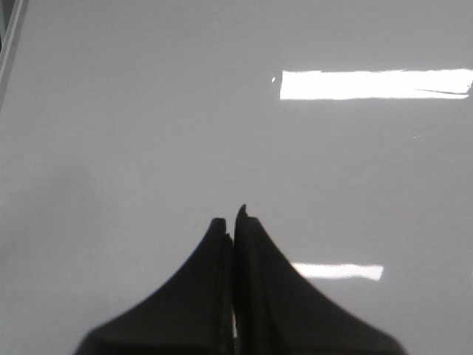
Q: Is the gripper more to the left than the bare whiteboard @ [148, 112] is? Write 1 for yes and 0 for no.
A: 0
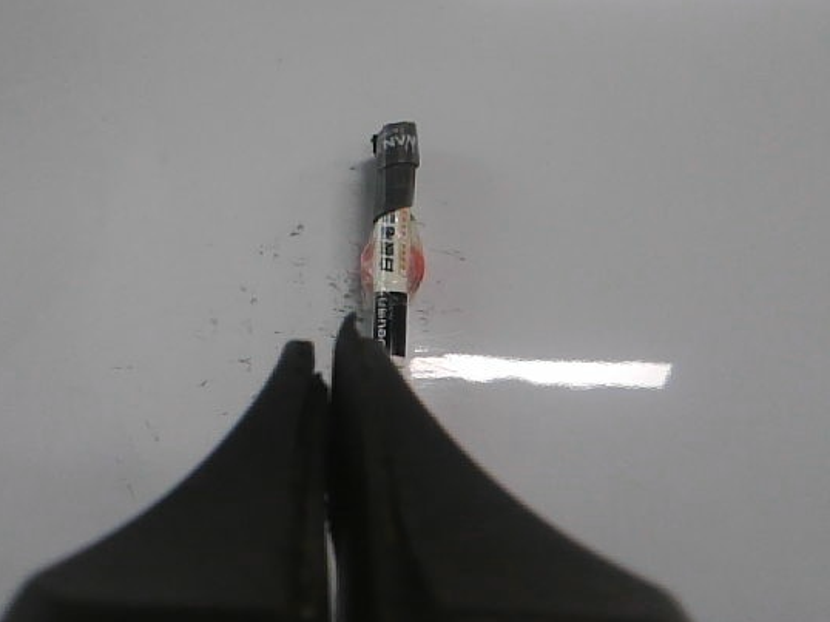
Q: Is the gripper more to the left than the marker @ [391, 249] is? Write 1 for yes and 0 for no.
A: 1
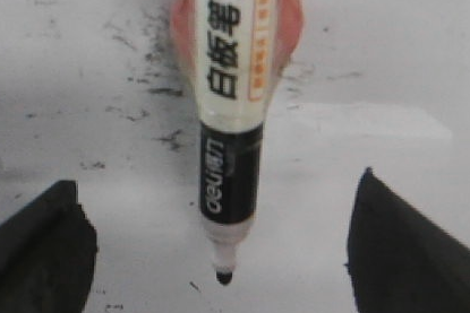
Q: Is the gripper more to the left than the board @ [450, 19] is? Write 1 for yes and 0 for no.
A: 1
